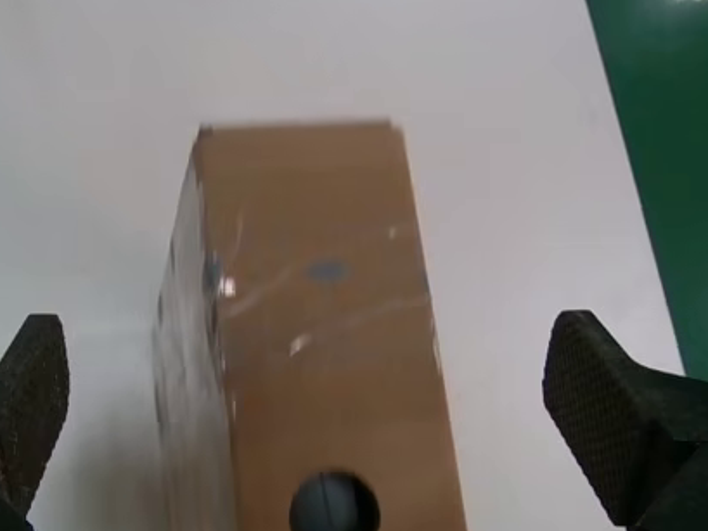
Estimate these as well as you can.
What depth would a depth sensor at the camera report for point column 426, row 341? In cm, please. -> 18.1 cm
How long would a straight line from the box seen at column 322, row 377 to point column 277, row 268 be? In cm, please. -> 2.8 cm
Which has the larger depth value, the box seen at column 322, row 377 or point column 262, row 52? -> Point column 262, row 52
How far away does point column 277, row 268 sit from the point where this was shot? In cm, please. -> 17.8 cm
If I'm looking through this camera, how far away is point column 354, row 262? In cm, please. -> 18.3 cm
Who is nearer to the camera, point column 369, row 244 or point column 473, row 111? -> Point column 369, row 244
